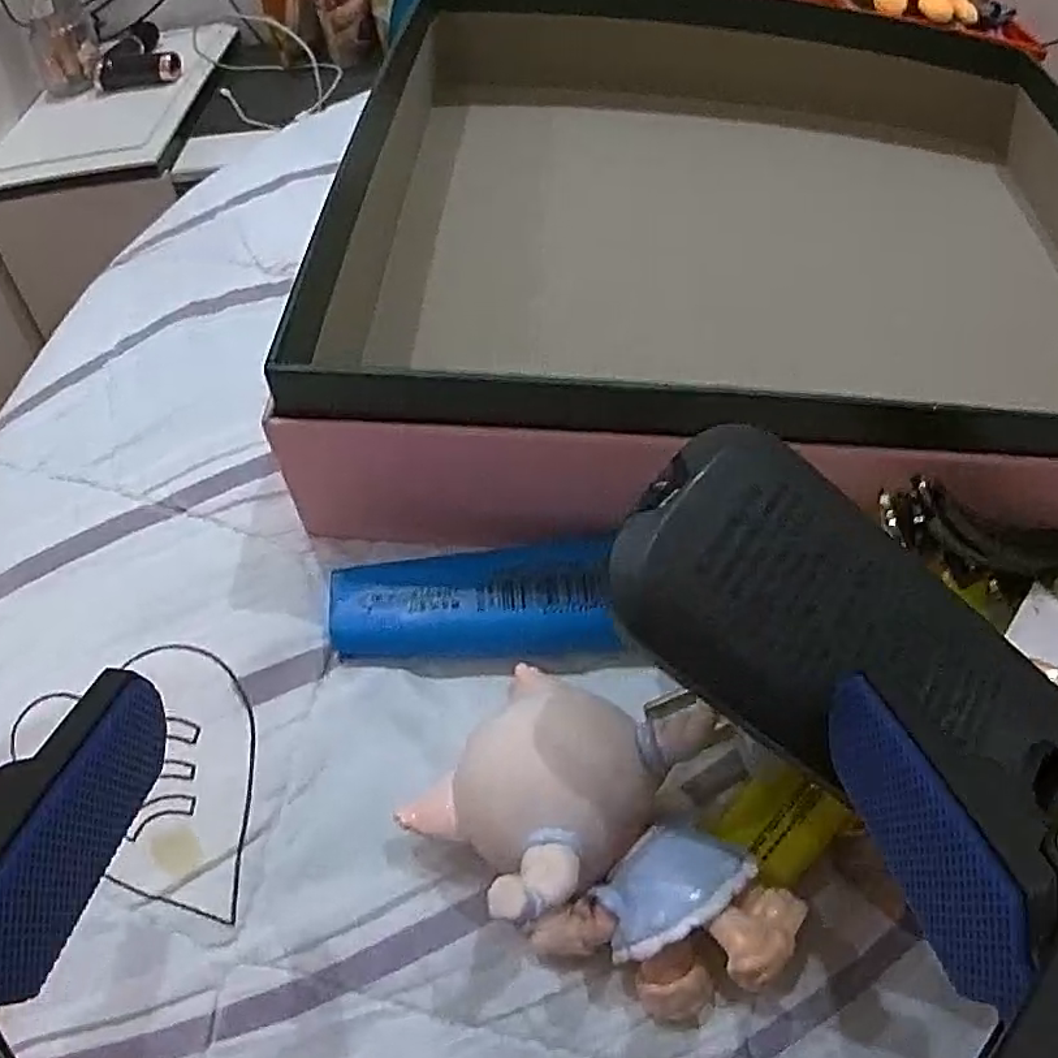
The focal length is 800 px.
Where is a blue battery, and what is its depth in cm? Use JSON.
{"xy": [534, 600], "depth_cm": 17.6}
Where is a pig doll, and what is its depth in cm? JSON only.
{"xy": [556, 782], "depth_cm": 13.3}
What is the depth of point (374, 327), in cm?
24.1
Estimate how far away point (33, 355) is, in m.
1.045
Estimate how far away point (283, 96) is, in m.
0.955
